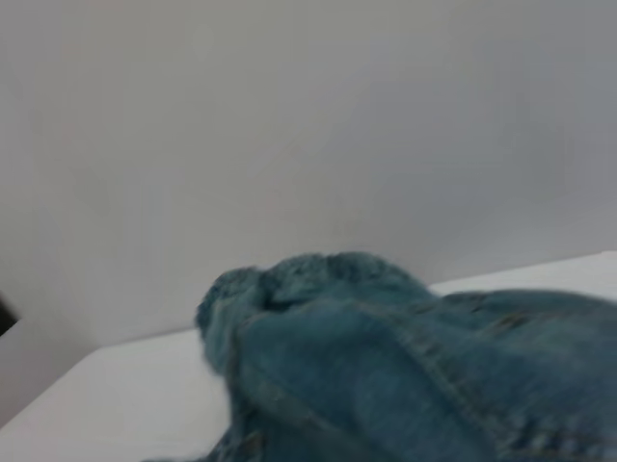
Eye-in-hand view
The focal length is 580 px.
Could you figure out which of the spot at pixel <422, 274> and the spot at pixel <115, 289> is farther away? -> the spot at pixel <115, 289>
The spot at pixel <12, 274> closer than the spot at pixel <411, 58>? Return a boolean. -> false
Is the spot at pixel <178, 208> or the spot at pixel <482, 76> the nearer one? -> the spot at pixel <482, 76>
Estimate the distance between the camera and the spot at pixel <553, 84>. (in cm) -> 32.8 cm
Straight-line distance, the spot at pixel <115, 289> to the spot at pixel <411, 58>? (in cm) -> 47.5 cm
